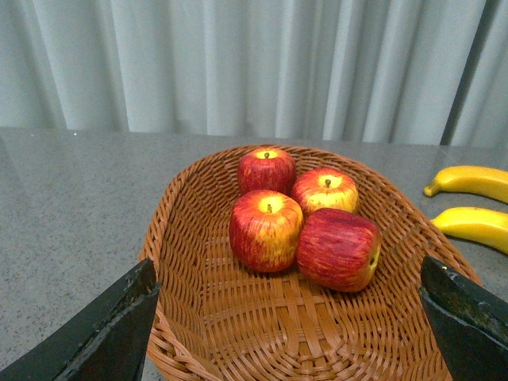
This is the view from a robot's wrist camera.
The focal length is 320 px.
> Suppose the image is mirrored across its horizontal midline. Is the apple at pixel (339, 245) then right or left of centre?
Right.
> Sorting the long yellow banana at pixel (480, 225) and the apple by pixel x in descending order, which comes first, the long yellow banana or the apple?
The long yellow banana.
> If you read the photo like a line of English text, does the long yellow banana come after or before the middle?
After.
